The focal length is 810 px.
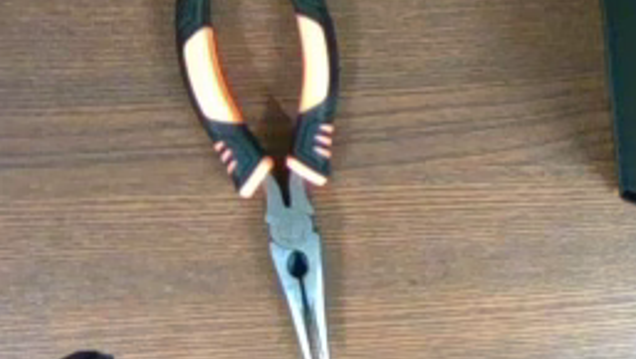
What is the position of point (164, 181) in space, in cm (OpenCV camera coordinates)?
(-5.7, 0.0, 33.5)

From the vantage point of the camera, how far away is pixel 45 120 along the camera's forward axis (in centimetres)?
33.5

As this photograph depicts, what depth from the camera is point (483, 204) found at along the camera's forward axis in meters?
0.332

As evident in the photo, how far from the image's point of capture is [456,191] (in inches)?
13.07

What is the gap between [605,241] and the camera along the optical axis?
33.2cm

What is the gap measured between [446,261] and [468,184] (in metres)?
0.033

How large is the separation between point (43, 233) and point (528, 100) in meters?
0.195

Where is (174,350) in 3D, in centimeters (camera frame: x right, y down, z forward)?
(-5.3, 6.6, 34.1)

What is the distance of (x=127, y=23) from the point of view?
331 mm

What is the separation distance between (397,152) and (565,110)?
73mm

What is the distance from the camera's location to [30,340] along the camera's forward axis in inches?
13.45

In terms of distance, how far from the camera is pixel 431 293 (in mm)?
336

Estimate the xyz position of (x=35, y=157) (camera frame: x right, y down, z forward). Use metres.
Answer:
(-0.103, -0.010, 0.336)

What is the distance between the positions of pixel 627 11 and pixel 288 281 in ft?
0.556

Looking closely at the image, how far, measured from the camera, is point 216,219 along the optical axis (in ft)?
1.102

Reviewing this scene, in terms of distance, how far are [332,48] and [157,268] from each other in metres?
0.109

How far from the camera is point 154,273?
0.338 m

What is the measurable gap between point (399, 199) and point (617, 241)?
0.096m
